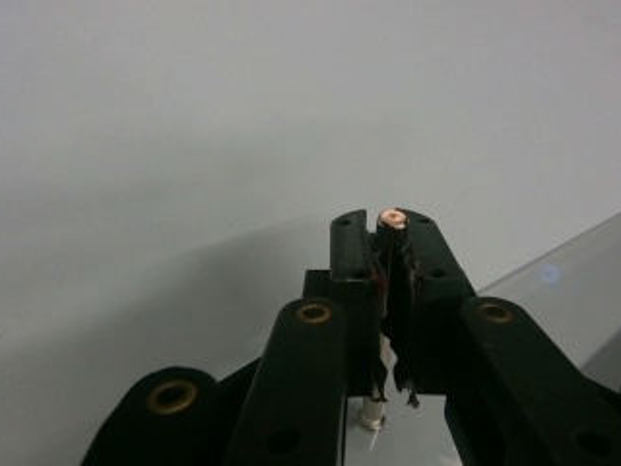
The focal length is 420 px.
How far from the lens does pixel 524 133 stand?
8.09 inches

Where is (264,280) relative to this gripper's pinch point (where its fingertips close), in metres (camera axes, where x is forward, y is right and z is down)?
(0.023, -0.032, 0.013)

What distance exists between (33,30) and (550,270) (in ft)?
0.69

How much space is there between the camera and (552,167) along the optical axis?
201mm

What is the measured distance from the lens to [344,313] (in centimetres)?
8.1

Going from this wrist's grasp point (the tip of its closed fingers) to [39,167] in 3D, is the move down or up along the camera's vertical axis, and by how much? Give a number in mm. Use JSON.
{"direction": "up", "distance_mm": 21}

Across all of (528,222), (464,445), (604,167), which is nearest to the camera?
(464,445)

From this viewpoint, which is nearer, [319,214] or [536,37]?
[319,214]

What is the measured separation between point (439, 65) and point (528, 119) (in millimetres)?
55

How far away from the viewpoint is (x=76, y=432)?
104 mm

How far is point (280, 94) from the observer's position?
0.548 feet

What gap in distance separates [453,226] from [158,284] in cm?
11.0

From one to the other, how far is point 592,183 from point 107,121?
221 millimetres

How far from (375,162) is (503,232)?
62 millimetres

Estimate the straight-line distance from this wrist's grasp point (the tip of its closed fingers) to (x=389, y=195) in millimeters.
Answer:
55

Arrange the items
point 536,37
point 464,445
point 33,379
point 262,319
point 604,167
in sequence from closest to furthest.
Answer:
point 464,445 < point 33,379 < point 262,319 < point 604,167 < point 536,37

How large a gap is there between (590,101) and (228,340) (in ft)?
0.81

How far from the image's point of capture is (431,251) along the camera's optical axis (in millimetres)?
88

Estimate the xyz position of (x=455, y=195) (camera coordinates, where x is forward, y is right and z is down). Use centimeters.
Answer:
(17.2, 6.1, -1.6)

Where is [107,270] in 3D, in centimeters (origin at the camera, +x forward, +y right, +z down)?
(12.1, -5.6, 1.1)

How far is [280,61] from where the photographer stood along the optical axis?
0.17 meters

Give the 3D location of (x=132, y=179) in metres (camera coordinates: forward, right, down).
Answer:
(0.134, -0.055, -0.017)

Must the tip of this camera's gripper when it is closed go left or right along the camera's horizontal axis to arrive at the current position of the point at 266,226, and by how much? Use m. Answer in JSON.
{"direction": "left", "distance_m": 0.032}

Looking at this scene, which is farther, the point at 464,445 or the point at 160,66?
the point at 160,66

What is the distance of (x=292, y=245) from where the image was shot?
141mm

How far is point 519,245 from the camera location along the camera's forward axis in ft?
0.56
